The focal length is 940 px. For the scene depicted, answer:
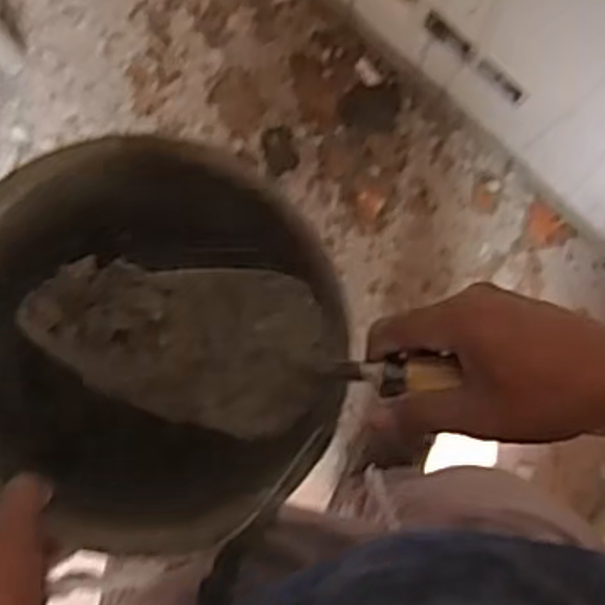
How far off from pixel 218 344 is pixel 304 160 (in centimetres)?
101.3

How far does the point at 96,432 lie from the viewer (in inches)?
27.26

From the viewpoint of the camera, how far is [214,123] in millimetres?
1490

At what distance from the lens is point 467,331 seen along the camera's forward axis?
451mm

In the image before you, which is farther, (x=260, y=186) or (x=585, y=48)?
(x=585, y=48)

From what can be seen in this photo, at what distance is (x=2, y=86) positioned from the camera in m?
1.479

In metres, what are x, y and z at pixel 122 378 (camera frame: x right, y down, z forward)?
(-0.089, 0.038, 0.472)

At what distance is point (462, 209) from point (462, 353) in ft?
3.479

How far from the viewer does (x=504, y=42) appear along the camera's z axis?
3.643ft

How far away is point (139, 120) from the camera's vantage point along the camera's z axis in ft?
4.917

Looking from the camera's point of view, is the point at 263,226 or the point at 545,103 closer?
the point at 263,226

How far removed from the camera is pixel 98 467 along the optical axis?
0.686 meters

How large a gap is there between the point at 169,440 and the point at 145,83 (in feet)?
2.974

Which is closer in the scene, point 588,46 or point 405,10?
point 588,46

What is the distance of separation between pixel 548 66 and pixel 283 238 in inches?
23.71

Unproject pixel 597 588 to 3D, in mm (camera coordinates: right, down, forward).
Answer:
(149, 145, 469)

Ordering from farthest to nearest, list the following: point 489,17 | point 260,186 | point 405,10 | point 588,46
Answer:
point 405,10 > point 489,17 > point 588,46 > point 260,186

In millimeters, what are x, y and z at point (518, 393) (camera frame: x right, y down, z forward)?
(102, 43, 442)

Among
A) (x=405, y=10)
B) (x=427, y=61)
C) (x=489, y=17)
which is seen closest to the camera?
(x=489, y=17)

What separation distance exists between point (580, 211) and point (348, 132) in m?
0.377

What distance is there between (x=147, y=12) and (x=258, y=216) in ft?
3.253

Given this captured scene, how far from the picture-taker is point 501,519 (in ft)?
2.132

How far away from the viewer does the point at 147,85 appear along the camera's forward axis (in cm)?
147.7
